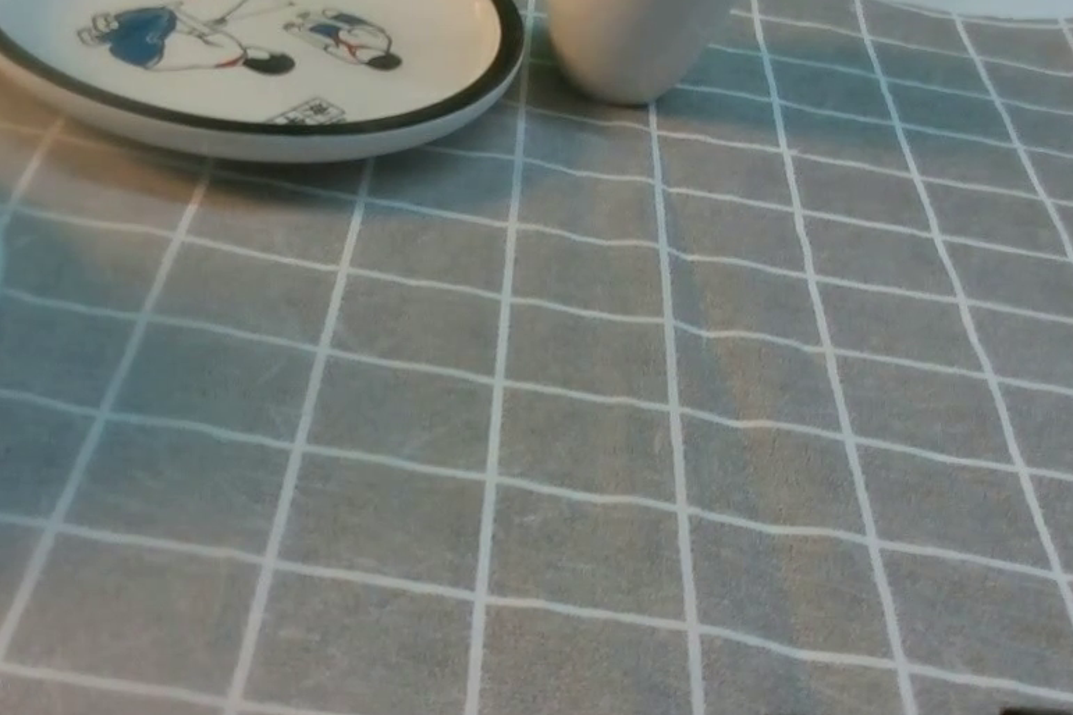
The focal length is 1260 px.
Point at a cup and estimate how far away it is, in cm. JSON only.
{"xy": [635, 6], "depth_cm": 43.4}
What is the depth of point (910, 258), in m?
0.426
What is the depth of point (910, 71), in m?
0.530
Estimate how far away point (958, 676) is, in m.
0.295
